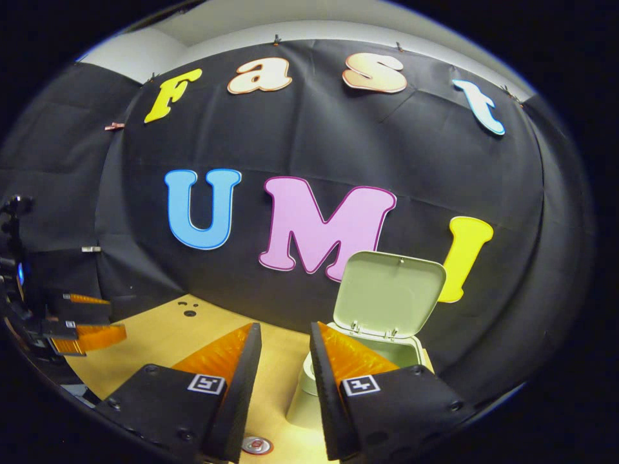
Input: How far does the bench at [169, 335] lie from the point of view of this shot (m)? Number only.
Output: 0.510
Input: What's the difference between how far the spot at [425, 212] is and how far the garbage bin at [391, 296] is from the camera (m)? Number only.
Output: 0.137
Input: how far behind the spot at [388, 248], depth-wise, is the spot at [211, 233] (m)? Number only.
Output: 0.102
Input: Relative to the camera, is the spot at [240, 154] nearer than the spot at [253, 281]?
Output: yes
